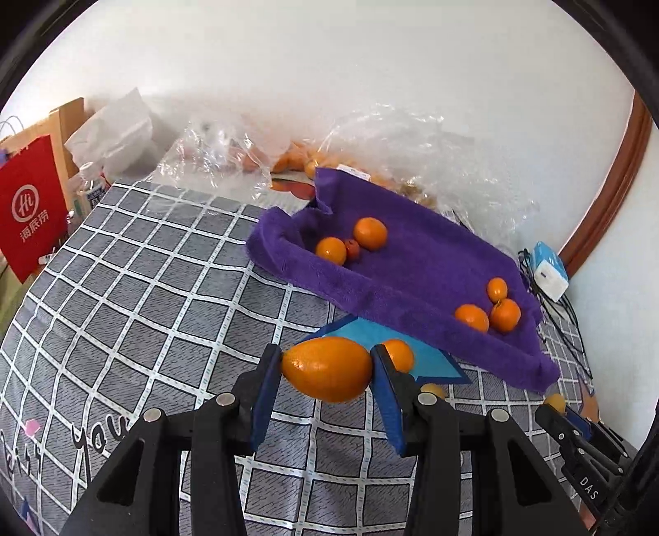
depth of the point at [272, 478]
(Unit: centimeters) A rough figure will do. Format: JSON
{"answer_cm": 12}
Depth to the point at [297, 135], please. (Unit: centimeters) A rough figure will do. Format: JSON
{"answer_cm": 43}
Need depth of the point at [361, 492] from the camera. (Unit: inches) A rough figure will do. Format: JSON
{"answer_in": 5}
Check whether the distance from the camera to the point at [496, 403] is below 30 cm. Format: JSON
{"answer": true}
